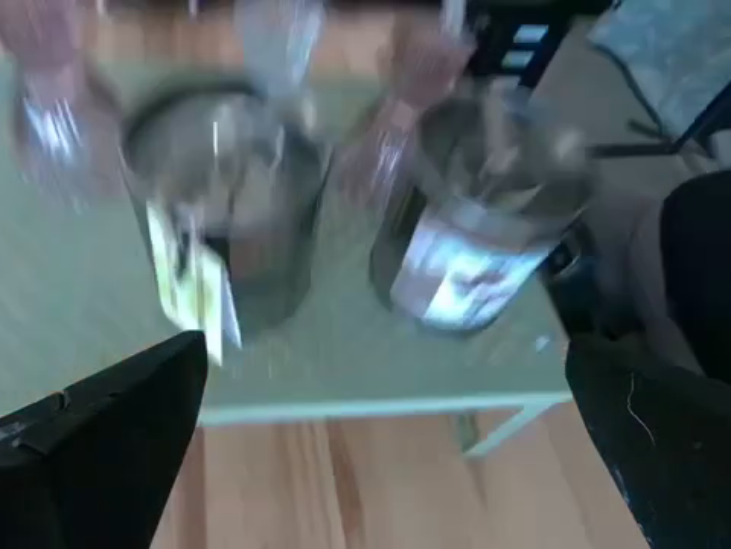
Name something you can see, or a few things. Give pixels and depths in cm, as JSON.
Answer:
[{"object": "tray", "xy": [35, 351], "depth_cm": 20.0}]

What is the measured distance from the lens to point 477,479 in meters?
0.364

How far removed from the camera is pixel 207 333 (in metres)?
0.217

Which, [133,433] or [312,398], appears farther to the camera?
[312,398]

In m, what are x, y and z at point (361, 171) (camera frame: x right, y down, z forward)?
(-0.003, -0.061, 0.293)

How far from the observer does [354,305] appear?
244 mm

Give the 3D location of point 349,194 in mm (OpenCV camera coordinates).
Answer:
(-9, -46, 282)

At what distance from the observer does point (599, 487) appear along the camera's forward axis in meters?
0.377

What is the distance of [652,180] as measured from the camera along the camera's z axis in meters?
2.080

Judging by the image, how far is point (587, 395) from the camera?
0.333 ft

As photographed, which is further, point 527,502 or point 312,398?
point 527,502

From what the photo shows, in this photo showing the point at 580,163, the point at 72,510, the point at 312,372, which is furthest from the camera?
the point at 312,372

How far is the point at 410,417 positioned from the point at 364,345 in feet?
0.545

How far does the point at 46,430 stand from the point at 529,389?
22.8 centimetres

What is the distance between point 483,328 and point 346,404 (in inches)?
3.29

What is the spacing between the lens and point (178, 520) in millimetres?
310

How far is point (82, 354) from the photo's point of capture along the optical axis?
203 millimetres

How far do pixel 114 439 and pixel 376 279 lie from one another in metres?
0.188
